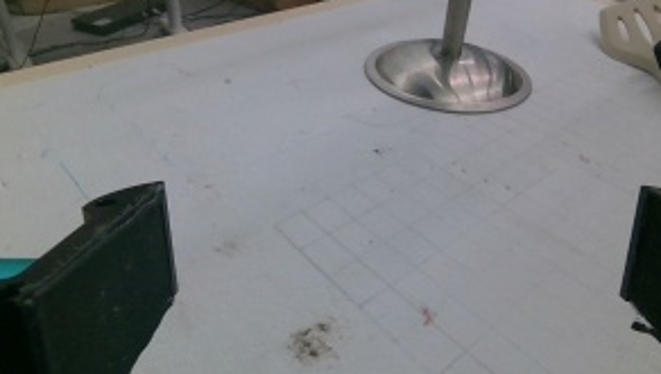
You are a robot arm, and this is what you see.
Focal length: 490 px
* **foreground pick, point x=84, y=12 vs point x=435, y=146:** point x=435, y=146
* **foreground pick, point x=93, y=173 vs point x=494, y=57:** point x=93, y=173
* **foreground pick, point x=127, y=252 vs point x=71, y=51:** point x=127, y=252
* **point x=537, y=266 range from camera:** 10.2 inches
